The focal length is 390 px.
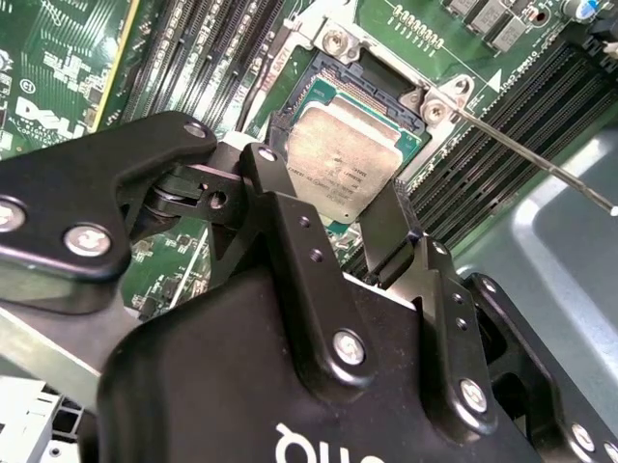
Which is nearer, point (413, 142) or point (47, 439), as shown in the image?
point (413, 142)

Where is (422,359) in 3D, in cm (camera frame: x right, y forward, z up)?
(2.5, 8.3, -2.8)

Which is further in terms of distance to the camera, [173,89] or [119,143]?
[173,89]

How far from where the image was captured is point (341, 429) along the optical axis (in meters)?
0.061

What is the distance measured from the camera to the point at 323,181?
154mm

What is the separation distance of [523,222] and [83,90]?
19.6 cm

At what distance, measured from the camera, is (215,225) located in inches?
4.51

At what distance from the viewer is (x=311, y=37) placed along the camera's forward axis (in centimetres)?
13.3

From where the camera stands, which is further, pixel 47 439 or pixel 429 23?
pixel 47 439

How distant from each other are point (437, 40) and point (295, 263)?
0.352ft

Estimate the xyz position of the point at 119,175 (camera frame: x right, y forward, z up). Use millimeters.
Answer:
(-38, 78, 11)

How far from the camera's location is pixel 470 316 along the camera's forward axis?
0.320 ft

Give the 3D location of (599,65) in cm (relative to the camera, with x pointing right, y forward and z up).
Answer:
(10.2, 13.2, 5.8)

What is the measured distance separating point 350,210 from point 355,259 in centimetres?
4.3

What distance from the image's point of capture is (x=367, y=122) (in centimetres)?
14.2

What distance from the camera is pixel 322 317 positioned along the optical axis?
0.225 ft

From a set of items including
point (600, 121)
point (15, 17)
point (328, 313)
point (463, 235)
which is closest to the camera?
point (328, 313)

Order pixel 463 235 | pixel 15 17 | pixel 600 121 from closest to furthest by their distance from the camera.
1. pixel 15 17
2. pixel 600 121
3. pixel 463 235

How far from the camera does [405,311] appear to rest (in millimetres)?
96

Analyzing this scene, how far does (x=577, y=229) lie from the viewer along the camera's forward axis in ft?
0.514

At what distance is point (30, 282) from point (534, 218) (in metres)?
0.189

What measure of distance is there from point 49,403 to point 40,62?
7.37 inches
